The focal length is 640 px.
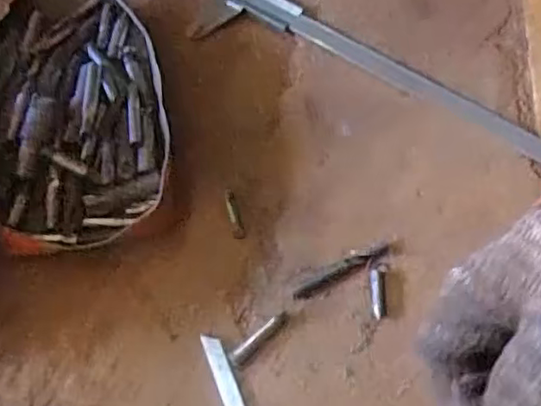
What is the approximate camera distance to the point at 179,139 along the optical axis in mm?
515

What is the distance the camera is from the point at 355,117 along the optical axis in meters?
0.541

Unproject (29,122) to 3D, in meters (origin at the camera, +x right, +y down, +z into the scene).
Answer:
(-0.184, -0.062, 0.480)

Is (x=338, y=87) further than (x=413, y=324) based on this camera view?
Yes

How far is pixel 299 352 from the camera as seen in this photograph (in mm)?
444

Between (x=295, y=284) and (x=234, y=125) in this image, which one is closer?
(x=295, y=284)

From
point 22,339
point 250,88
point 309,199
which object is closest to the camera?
point 22,339

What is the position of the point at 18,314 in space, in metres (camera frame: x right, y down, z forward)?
(-0.178, 0.079, 0.445)

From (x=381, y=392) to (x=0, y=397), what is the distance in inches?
10.09

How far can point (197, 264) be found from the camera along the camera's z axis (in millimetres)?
471

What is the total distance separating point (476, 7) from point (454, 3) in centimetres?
2.1

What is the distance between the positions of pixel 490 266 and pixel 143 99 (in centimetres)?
31.6

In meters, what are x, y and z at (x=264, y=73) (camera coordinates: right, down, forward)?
(-0.005, -0.115, 0.566)

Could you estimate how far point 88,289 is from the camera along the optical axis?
45.8 cm

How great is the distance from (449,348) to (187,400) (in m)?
0.190

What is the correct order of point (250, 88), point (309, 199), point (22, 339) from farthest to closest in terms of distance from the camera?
1. point (250, 88)
2. point (309, 199)
3. point (22, 339)

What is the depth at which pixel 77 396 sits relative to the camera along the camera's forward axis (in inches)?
16.76

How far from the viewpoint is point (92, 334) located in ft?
1.463

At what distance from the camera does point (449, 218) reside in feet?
1.622

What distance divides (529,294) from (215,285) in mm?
226

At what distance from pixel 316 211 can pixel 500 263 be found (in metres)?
0.191

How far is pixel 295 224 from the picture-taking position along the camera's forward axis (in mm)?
495
